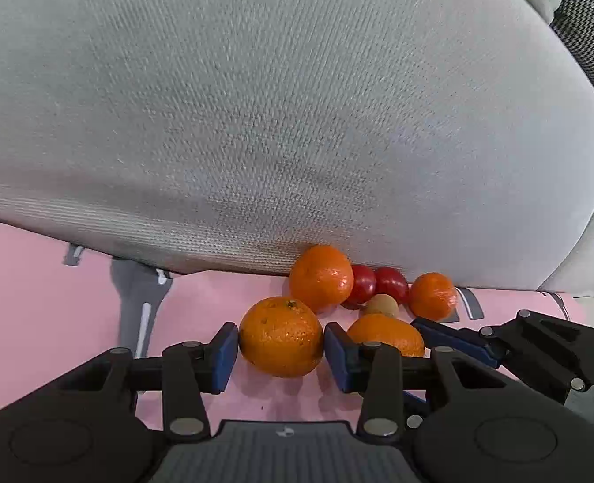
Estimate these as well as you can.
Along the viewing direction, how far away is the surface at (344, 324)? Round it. 23 cm
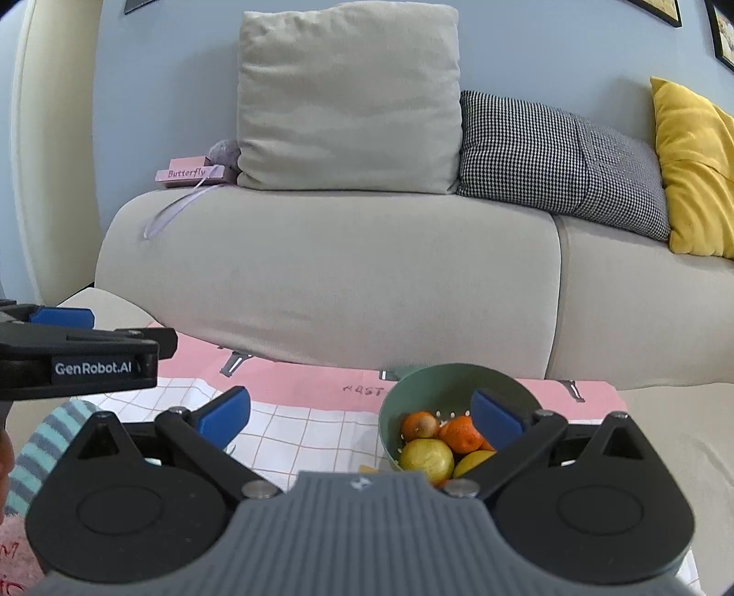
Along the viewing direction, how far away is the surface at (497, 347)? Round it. 53 cm
